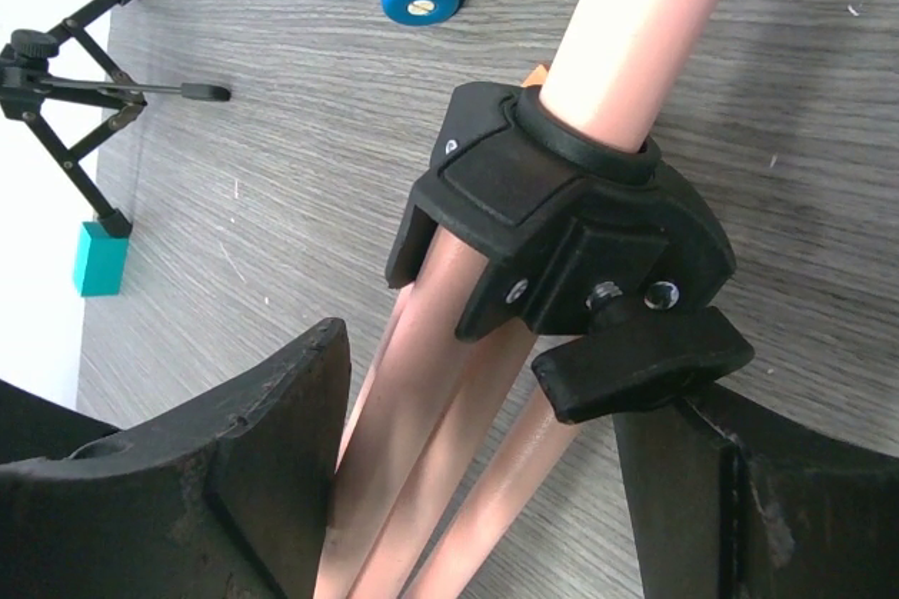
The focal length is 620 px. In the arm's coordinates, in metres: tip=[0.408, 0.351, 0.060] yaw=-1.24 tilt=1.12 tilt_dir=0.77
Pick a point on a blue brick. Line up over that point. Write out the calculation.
Blue brick: at (102, 252)
Spot straight below the gripper: (584, 333)
Error right in the image ≈ -0.398 m
Error up in the image ≈ 0.048 m
Image right, in the arm's axes = (cos(yaw), sin(yaw)) = (cos(-1.24), sin(-1.24)) = (0.325, -0.946)
Image up, in the arm's axes = (-sin(yaw), cos(yaw)) = (0.946, 0.325)
Move = error right × image right + error up × image up = -0.398 × (0.325, -0.946) + 0.048 × (0.946, 0.325) = (-0.084, 0.392) m
Target = tip + move = (0.408, 0.351) + (-0.084, 0.392) = (0.324, 0.743) m
Length of the move = √((-0.084)² + 0.392²) = 0.401 m
Lined up before the move (within 0.02 m)? 0.401 ≥ 0.02, so no
